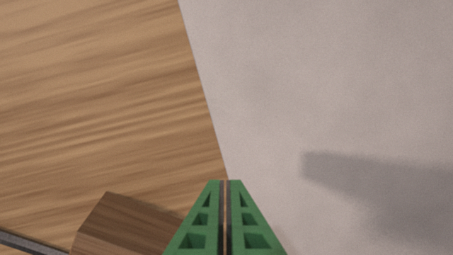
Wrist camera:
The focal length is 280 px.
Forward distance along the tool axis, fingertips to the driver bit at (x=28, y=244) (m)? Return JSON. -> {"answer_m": 0.044}
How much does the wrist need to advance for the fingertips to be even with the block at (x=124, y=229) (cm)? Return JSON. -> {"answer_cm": 2.6}
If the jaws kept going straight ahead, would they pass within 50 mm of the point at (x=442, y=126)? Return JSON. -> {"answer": false}
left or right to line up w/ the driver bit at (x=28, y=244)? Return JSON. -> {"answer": "left"}
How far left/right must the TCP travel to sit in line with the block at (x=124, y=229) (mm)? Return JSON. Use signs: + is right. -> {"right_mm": -49}
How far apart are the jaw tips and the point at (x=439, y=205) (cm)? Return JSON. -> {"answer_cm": 13.5}
